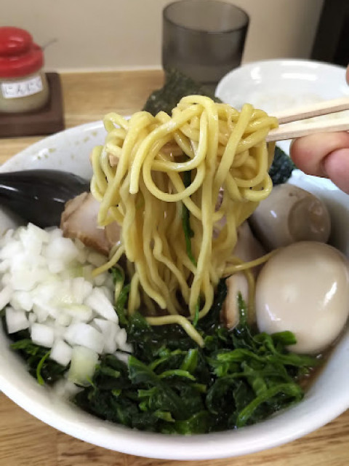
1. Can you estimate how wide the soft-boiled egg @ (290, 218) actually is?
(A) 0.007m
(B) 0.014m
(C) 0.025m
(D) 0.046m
D
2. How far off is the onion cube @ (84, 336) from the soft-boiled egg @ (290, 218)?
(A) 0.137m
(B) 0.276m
A
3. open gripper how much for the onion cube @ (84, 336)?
0.010m
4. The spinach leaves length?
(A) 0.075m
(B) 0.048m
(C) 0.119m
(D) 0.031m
C
